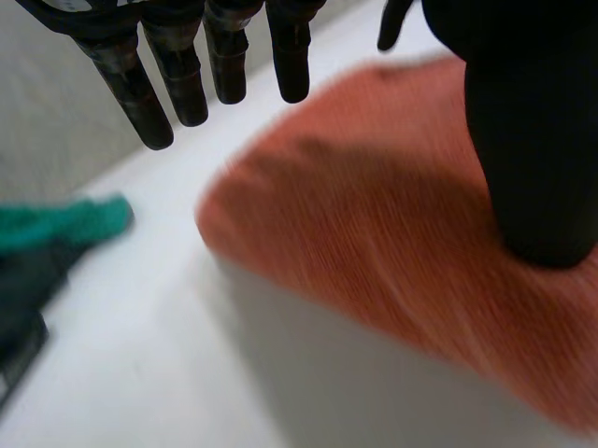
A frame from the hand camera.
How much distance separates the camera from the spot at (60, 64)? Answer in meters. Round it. About 0.55 m.
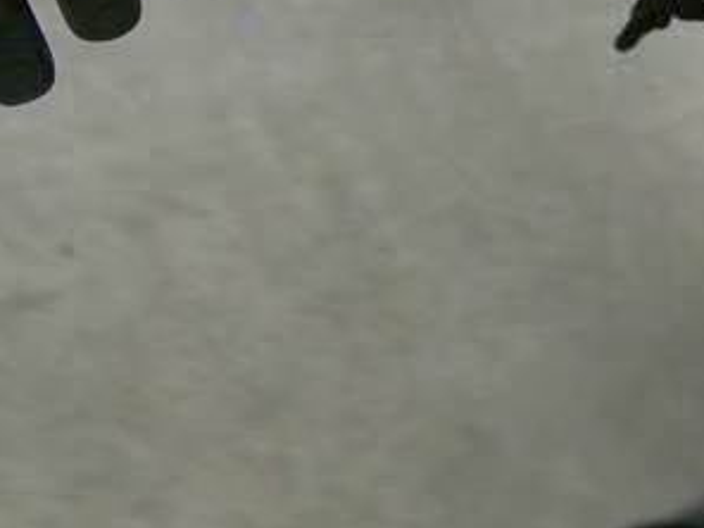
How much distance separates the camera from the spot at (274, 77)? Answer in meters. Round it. About 1.03 m.
